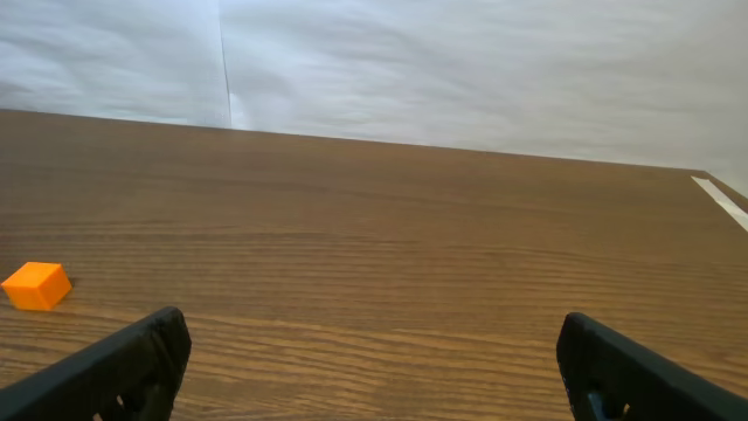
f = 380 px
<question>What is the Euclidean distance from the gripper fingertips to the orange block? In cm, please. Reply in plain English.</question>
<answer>31.4 centimetres from the fingertips.</answer>
